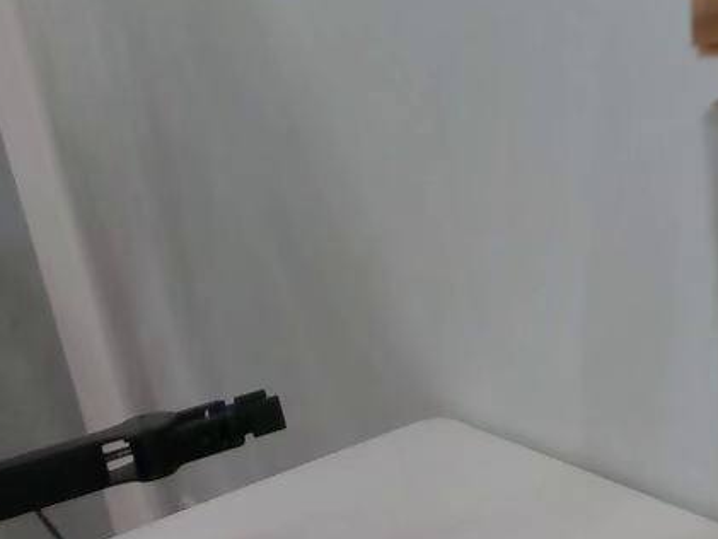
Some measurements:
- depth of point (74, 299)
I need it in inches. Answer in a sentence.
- Point (74, 299) appears at a camera distance of 68.7 in.
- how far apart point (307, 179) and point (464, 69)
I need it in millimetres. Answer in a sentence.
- distance from point (307, 179) to point (464, 69) is roughly 288 mm
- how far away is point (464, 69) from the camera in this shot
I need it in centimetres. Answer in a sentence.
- Along the camera's viewing axis, point (464, 69) is 79.8 cm out.
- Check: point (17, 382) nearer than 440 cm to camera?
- yes
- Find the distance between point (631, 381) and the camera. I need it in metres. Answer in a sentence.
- Relative to the camera, point (631, 381) sits at a depth of 0.725 m.
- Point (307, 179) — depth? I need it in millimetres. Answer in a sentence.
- The distance from the camera to point (307, 179) is 1046 mm.
